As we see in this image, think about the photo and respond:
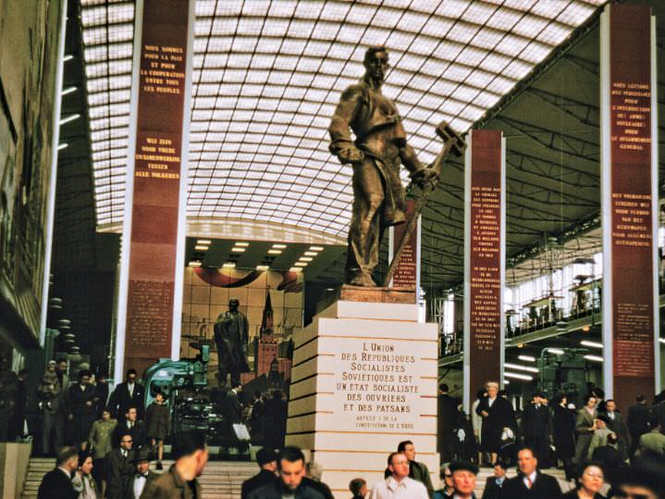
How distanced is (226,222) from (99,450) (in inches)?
1798

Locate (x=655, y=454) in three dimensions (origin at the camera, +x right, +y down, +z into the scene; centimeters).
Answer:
(114, 72, 368)

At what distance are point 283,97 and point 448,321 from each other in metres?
28.3

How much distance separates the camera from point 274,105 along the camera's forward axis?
153 feet

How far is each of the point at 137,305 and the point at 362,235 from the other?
7.99 metres

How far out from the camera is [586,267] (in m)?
58.4

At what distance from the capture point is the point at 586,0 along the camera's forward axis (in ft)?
106

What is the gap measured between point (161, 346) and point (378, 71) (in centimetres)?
867

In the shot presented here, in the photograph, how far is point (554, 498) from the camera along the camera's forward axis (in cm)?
816

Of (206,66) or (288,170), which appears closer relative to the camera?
(206,66)

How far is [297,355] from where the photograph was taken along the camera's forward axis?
14177mm

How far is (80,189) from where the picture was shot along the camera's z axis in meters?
50.1

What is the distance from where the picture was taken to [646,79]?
2156cm

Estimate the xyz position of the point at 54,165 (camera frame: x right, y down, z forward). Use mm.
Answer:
(-6756, -2043, 25080)

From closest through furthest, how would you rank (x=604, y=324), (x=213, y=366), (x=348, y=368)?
1. (x=348, y=368)
2. (x=604, y=324)
3. (x=213, y=366)

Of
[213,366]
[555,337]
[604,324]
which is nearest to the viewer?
[604,324]

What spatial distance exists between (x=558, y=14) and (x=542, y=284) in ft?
99.7

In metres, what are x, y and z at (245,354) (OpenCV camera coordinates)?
(-1.90, 2.29, 22.64)

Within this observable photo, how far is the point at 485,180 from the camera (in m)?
28.3

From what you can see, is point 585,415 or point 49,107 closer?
point 585,415

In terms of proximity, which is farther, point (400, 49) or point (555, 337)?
point (555, 337)

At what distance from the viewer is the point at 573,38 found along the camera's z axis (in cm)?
3362

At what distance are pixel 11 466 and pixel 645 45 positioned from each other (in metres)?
15.0
